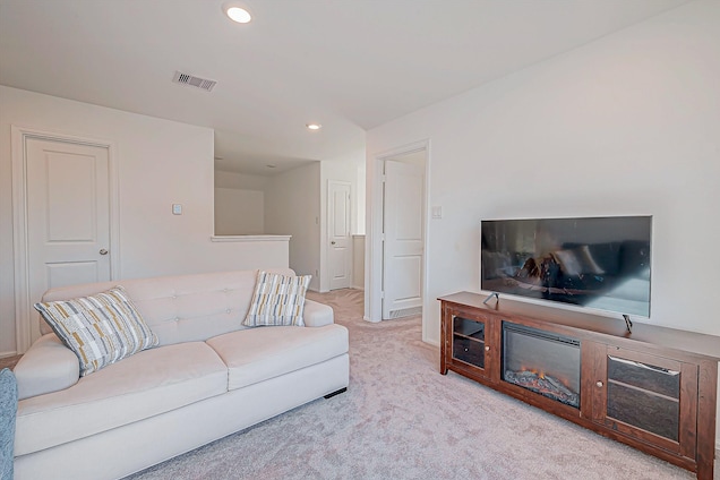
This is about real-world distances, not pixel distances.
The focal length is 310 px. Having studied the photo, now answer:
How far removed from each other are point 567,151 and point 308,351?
7.21 ft

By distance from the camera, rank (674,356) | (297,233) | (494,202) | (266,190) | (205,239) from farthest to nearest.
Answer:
(266,190) → (297,233) → (205,239) → (494,202) → (674,356)

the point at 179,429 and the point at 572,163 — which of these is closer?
the point at 179,429

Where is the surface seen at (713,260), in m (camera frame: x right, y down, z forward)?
(1.84, 0.11, 1.62)

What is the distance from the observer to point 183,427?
152 cm

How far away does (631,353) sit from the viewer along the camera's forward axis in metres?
1.56

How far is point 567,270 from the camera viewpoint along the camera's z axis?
1.96 meters

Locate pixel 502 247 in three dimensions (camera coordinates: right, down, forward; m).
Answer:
(1.05, 0.05, 2.30)

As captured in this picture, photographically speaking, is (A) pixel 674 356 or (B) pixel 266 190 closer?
(A) pixel 674 356

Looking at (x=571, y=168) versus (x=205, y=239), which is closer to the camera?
(x=571, y=168)

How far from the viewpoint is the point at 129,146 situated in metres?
3.33

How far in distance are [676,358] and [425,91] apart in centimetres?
246

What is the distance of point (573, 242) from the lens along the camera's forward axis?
1.92m

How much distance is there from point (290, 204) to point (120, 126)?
3.46m

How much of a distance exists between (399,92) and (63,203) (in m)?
3.38

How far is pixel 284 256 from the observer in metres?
4.43

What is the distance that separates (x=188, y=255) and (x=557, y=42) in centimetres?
404

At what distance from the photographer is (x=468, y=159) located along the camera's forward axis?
2.75m

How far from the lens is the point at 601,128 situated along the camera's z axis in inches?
78.3

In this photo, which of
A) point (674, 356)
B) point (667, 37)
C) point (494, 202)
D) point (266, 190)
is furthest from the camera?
point (266, 190)

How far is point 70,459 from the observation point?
1265mm

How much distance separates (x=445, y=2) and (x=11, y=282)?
4090mm

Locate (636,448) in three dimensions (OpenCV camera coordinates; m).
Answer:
(1.41, 1.06, 1.59)
